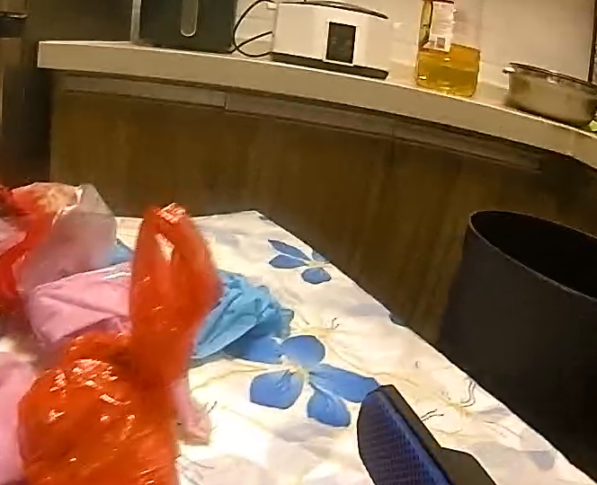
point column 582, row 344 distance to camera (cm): 34.8
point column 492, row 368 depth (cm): 39.8
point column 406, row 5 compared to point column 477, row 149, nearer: point column 477, row 149
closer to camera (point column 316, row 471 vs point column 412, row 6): point column 316, row 471
